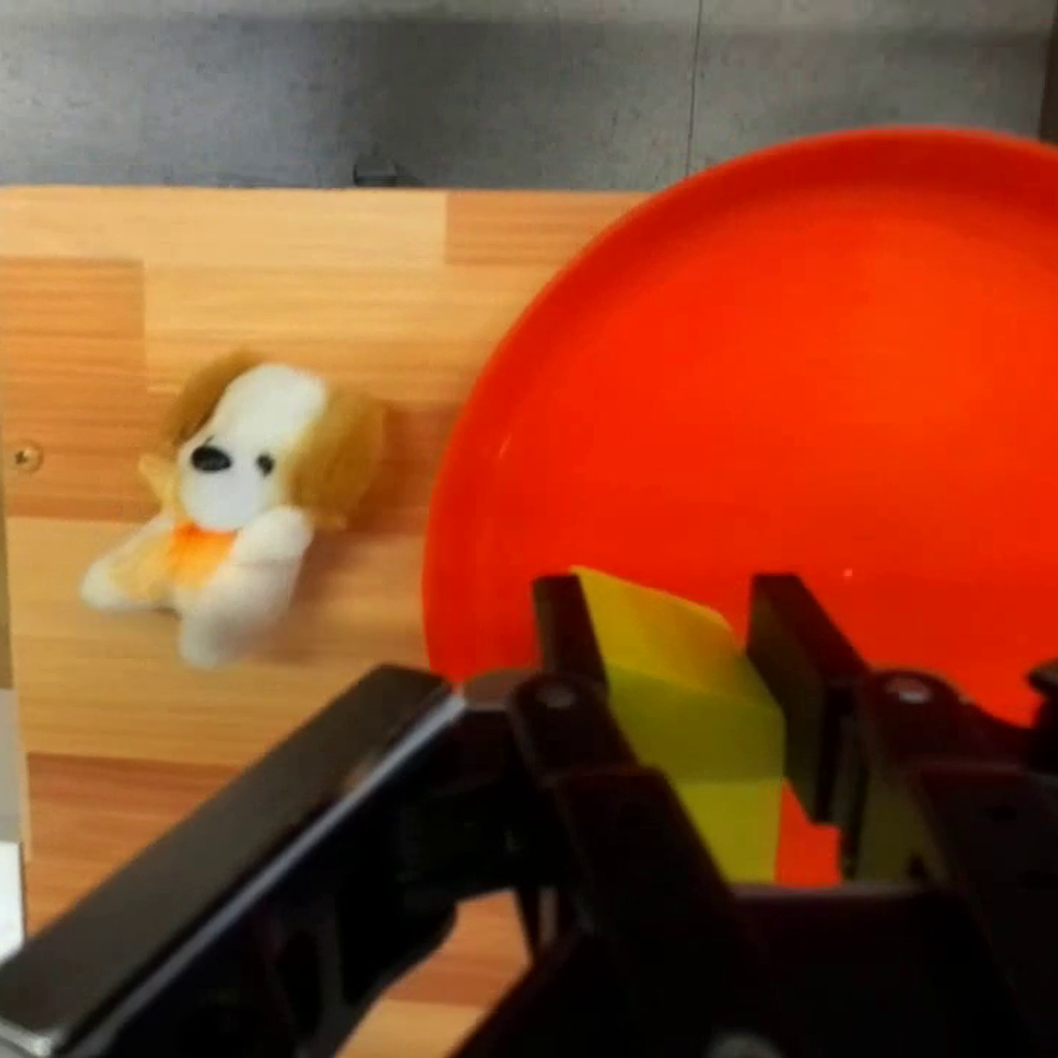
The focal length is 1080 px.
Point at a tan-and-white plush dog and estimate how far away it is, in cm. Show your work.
Pixel: (234, 501)
Opposite edges: (178, 625), (321, 375)
Apparent size = √((321 − 178)² + (625 − 375)²) = 288 px
Physical size ≈ 6.1 cm
Distance = focal length × physical size ÷ apparent size = 1080 × 6.1 ÷ 288 = 22.9 cm
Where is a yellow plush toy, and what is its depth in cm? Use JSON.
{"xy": [691, 719], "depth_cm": 15.5}
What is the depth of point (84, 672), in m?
0.27
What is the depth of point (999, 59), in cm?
73.3
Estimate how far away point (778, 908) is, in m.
0.09
